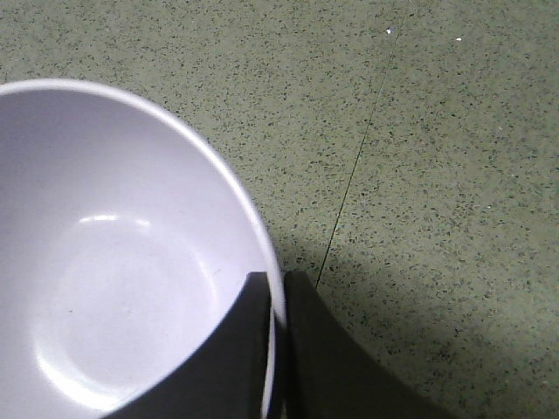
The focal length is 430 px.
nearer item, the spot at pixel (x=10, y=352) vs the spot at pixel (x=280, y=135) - The spot at pixel (x=10, y=352)
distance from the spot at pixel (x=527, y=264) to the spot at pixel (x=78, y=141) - 26.9 centimetres
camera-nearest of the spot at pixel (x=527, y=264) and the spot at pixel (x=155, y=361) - The spot at pixel (x=155, y=361)
